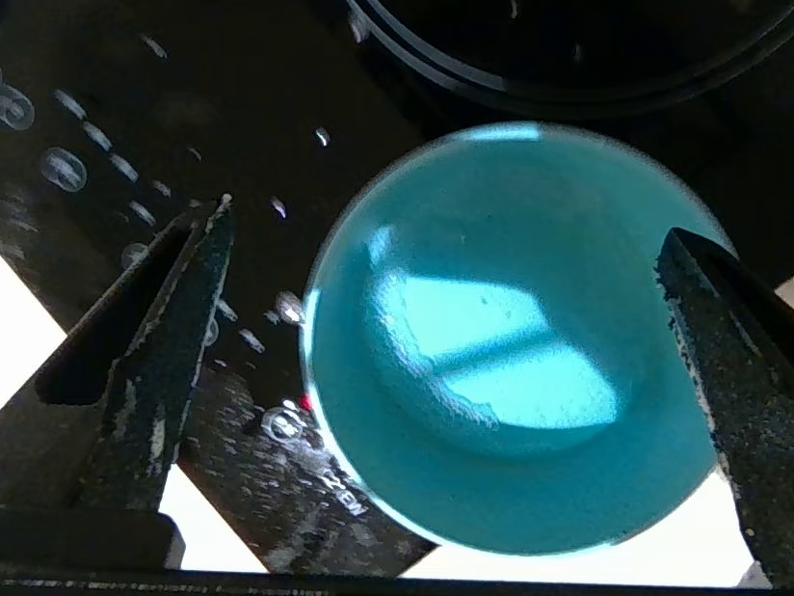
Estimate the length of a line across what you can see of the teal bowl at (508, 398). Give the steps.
Real size ≈ 11.2 cm
Edges: (497, 553), (528, 124)
Size in the image = √((528 − 497)² + (553 − 124)²) = 430 px
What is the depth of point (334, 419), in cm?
17.5
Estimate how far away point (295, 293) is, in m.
0.226
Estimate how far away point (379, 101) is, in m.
0.214
